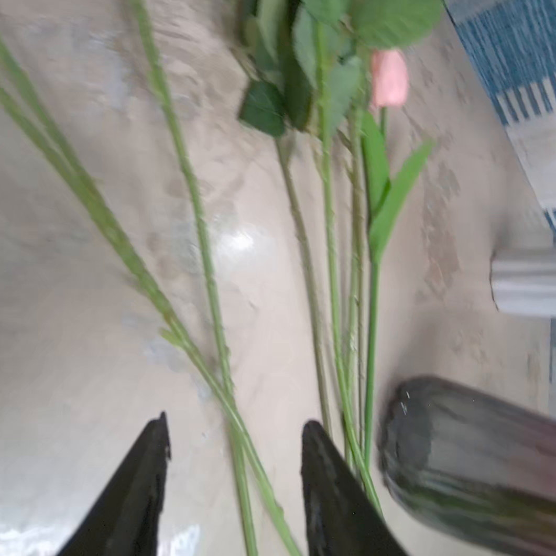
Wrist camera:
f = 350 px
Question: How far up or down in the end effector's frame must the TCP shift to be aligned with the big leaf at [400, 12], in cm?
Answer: For the arm to point straight at the big leaf at [400, 12], its up/down shift in gripper coordinates is 10.7 cm up.

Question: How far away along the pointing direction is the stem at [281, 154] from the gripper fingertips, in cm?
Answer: 16.4 cm.

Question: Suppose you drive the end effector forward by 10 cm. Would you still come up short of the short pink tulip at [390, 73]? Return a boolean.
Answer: True

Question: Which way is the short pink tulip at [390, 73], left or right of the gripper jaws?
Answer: right

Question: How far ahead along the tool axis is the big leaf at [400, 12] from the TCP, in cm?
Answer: The big leaf at [400, 12]: 16.9 cm.

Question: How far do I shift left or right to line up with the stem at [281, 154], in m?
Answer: From here, 0.027 m right.

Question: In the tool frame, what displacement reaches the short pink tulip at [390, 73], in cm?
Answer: Move the gripper 11.5 cm right, 7.5 cm up and 23.1 cm forward.

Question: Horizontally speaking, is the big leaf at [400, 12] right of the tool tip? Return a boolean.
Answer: True

